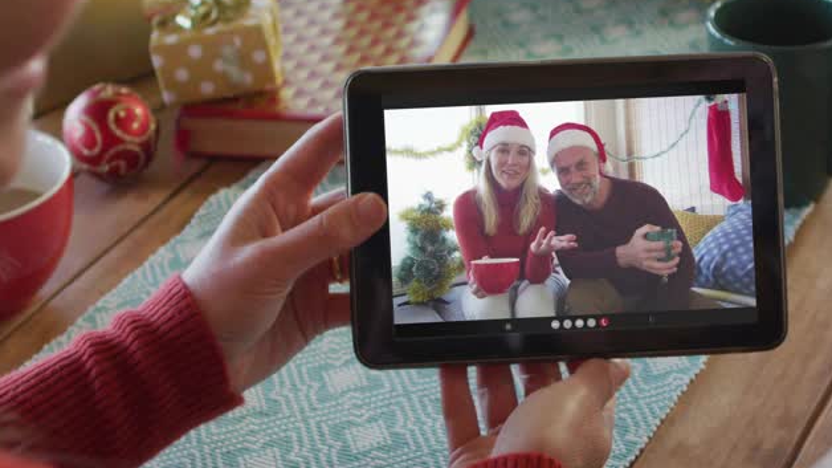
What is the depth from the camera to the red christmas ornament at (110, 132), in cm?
121.3
